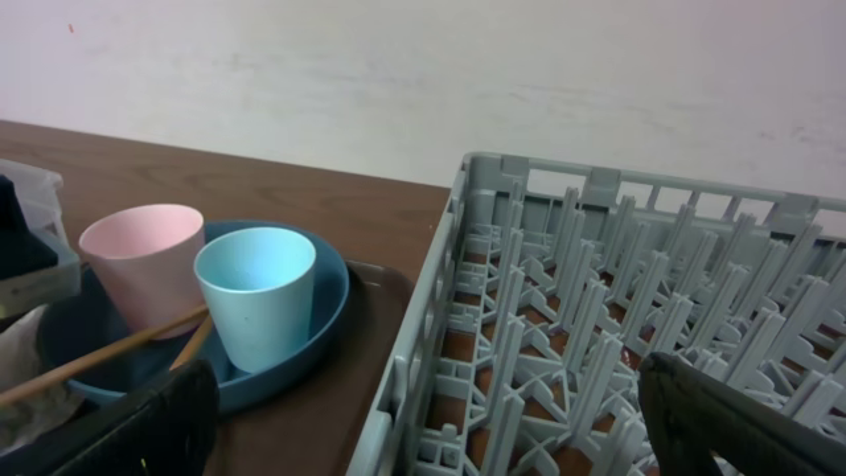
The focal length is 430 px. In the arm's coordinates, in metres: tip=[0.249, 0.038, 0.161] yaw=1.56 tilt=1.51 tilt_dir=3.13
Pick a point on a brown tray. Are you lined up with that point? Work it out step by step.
Brown tray: pixel (292, 436)
Going straight down, the gripper lands: below the image
Offset right in the image ≈ -0.073 m
Offset up in the image ≈ 0.109 m
Image right, in the arm's axes = (cos(yaw), sin(yaw)) = (cos(1.56), sin(1.56)) = (0.011, 1.000)
Image up, in the arm's axes = (-sin(yaw), cos(yaw)) = (-1.000, 0.011)
Move = offset right × image right + offset up × image up = -0.073 × (0.011, 1.000) + 0.109 × (-1.000, 0.011) = (-0.110, -0.072) m
Goal = tip + move = (0.249, 0.038) + (-0.110, -0.072) = (0.139, -0.034) m
Length of the move = √((-0.110)² + (-0.072)²) = 0.131 m
Lined up (within 0.02 m)? 0.131 ≥ 0.02, so no
